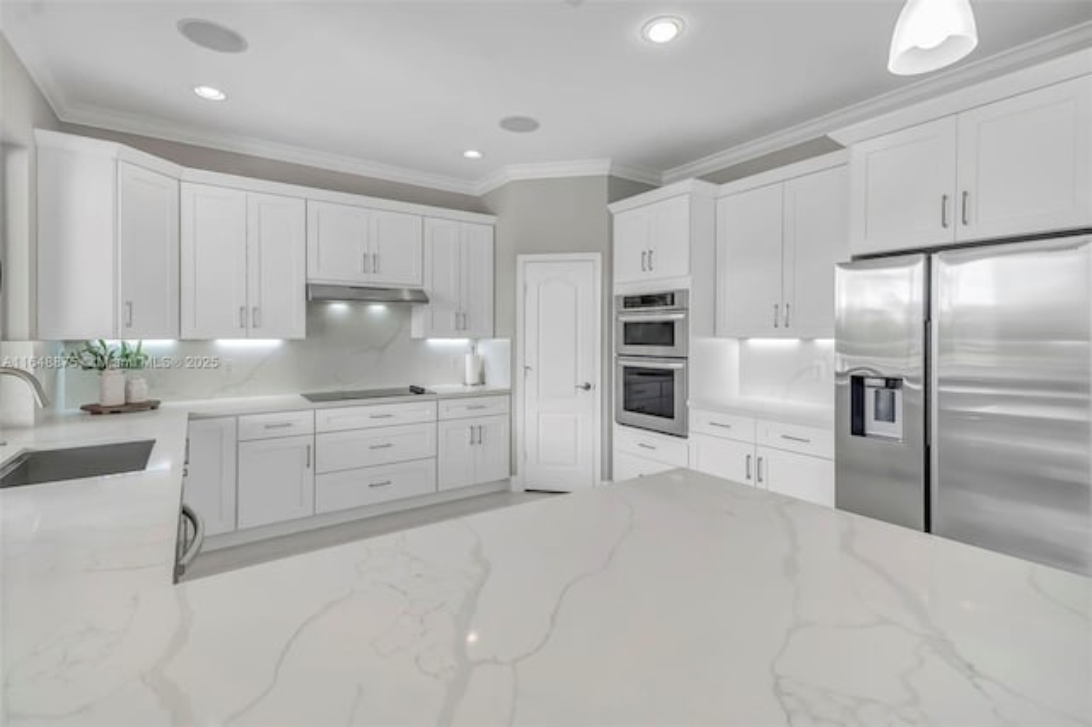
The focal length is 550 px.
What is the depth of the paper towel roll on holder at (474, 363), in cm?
485.2
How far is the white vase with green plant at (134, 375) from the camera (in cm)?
340.5
